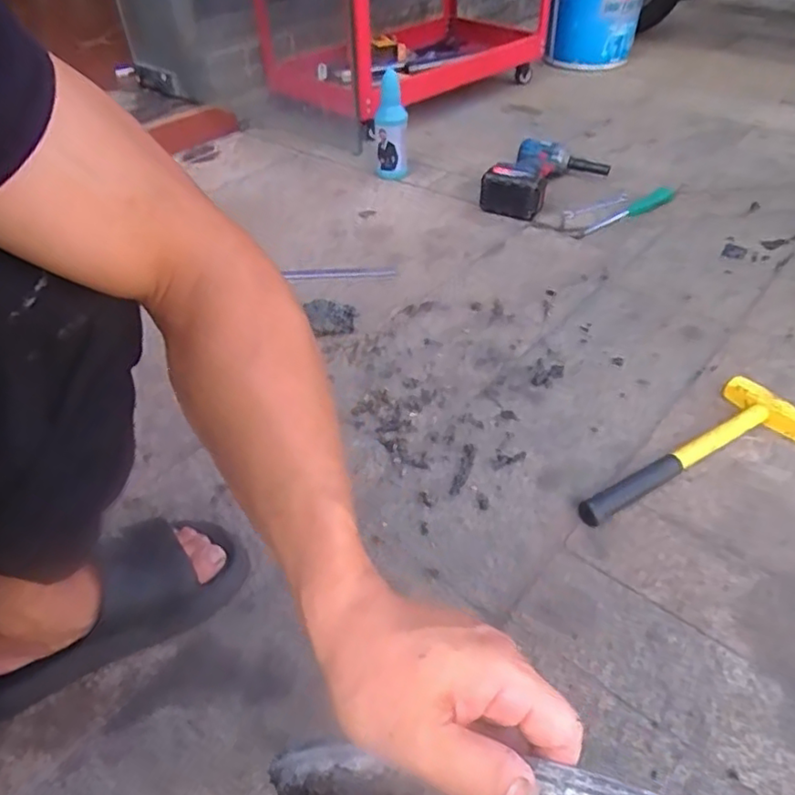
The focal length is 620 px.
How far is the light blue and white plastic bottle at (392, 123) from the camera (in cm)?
128.9
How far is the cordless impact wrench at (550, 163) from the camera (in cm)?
124.5
